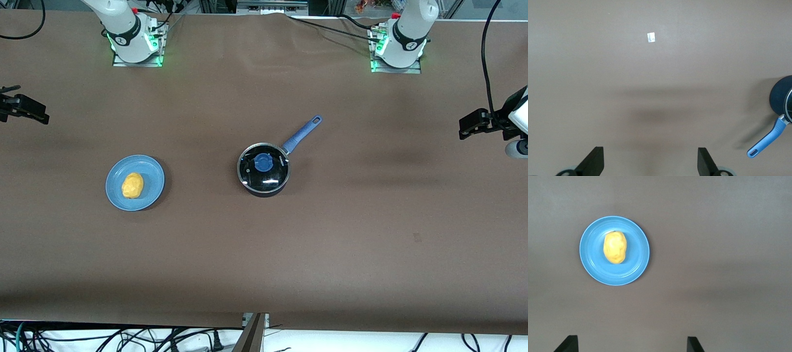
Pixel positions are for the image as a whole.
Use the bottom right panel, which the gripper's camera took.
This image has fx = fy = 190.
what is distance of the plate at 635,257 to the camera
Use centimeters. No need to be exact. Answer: Somewhere near 55 cm.
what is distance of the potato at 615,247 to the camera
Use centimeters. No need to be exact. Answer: Somewhere near 50 cm.
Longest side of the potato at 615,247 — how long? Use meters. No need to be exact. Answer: Probably 0.09 m.
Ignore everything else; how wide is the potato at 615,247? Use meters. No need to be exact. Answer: I'd put it at 0.06 m.
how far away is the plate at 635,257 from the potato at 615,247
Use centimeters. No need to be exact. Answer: About 8 cm, straight-line.
